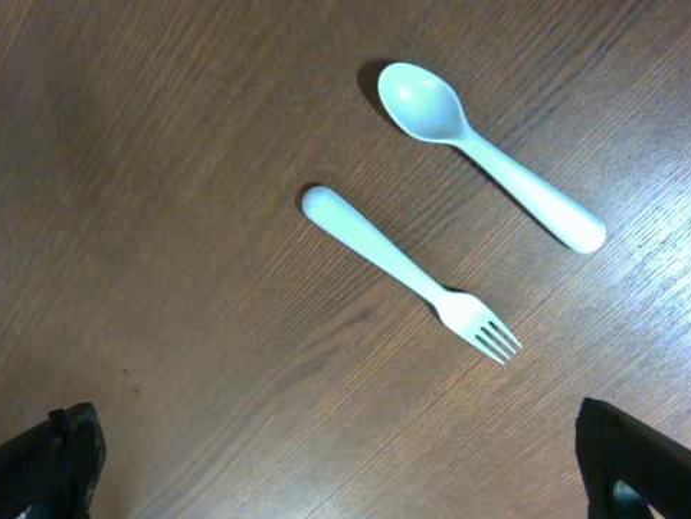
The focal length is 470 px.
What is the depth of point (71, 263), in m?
0.315
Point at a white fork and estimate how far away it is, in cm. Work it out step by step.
Location: (464, 312)
Edge pixels: (305, 195), (515, 352)
Size in pixels = sqrt((515 - 305)**2 + (352 - 195)**2) = 262 px
Actual size ~ 16.7 cm
Distance = focal length * actual size / size in pixels = 470 * 16.7 / 262 = 30.0 cm
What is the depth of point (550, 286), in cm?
28.7
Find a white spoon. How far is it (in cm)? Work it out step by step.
Location: (419, 95)
Edge pixels: (381, 73), (602, 239)
Size in pixels = sqrt((602 - 381)**2 + (239 - 73)**2) = 276 px
Actual size ~ 15.8 cm
Distance = focal length * actual size / size in pixels = 470 * 15.8 / 276 = 26.9 cm
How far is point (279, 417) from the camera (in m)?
0.331
